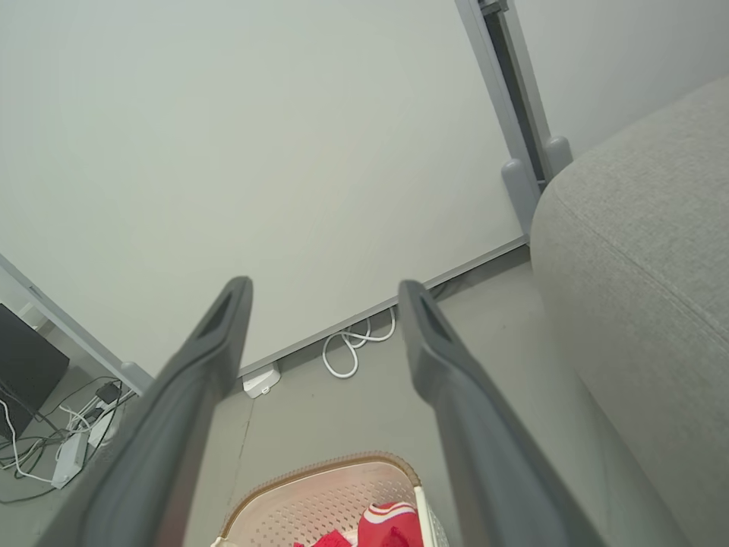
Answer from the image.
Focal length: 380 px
From where the picture was taken, the point at (286,133) is about 61.9 centimetres away.
Between the point at (604,368) and the point at (468,196), the nearer to the camera turns out to be the point at (604,368).
Measured from the camera, the point at (172,460) is 5.9 centimetres away.
The point at (657,466) appears at a camera distance of 29.9 centimetres.
